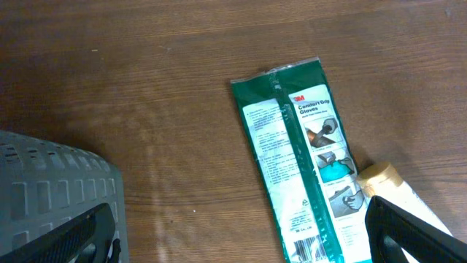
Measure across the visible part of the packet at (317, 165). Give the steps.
Real size ≈ 12.7 cm
Opposite edges: (264, 182), (351, 155)
Size in the image = sqrt((351 - 264)^2 + (182 - 155)^2) = 91 px
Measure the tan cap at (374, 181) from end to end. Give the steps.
Real size ≈ 4.9 cm
Opposite edges: (361, 188), (396, 170)
Size in the image = sqrt((396 - 361)^2 + (188 - 170)^2) = 39 px
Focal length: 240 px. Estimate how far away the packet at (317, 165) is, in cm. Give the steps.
Distance from the camera = focal length * real size / size in the image = 240 * 12.7 / 91 = 33.5 cm
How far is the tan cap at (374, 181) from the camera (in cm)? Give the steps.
Distance from the camera = focal length * real size / size in the image = 240 * 4.9 / 39 = 30.2 cm
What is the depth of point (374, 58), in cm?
35.9
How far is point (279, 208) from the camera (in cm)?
32.6
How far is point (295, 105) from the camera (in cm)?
34.4
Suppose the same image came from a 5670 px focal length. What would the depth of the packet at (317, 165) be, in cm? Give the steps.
Distance from the camera = focal length * real size / size in the image = 5670 * 12.7 / 91 = 791.3 cm
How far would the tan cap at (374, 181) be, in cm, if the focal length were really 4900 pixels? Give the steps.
Distance from the camera = focal length * real size / size in the image = 4900 * 4.9 / 39 = 615.6 cm
